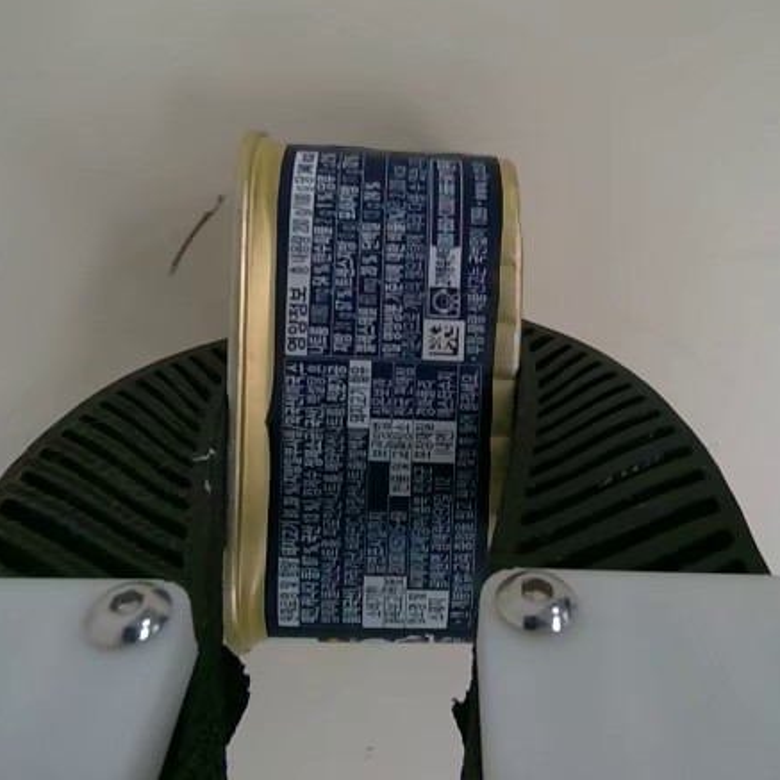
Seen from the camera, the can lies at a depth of 11.3 cm.
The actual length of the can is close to 8.0 cm.
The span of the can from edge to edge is 4.6 cm.
